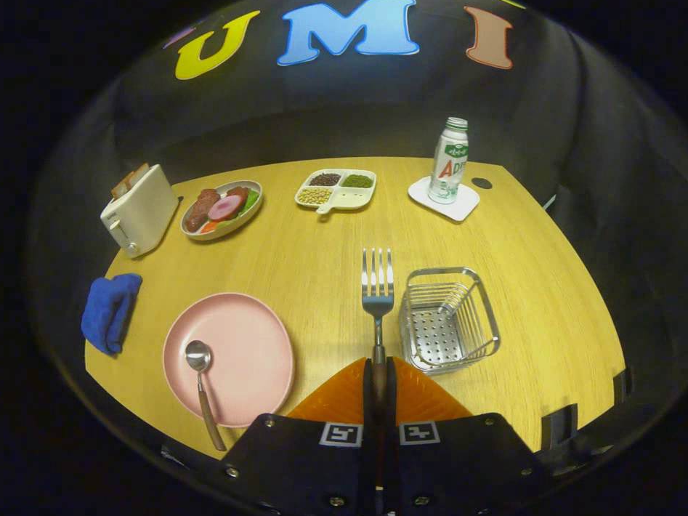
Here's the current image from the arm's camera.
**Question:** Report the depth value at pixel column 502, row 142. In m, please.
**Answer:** I'd say 0.468 metres.

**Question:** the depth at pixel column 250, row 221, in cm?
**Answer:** Its depth is about 43.9 centimetres.

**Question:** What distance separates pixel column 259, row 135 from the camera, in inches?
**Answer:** 20.4 inches, roughly.

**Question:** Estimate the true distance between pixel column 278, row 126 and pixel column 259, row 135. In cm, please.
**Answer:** Around 6.1 centimetres.

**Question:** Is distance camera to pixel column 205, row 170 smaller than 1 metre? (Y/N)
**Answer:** Y.

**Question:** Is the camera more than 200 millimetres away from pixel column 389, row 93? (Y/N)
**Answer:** Y.

